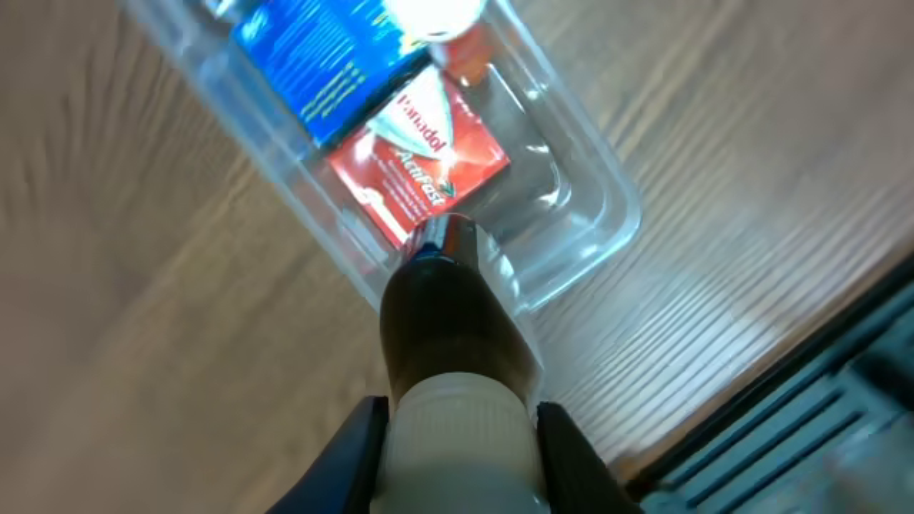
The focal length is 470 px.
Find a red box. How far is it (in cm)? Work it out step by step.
Pixel: (423, 154)
Opposite edges: (358, 201), (472, 112)
Size in the image = √((472 − 358)² + (201 − 112)²) = 145 px
True size ≈ 8.5 cm
Distance = focal length × true size / size in the image = 470 × 8.5 / 145 = 27.6 cm
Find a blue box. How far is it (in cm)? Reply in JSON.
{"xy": [329, 49], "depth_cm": 26.1}
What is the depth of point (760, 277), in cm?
30.6
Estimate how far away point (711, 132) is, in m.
0.288
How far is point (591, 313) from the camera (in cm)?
32.2
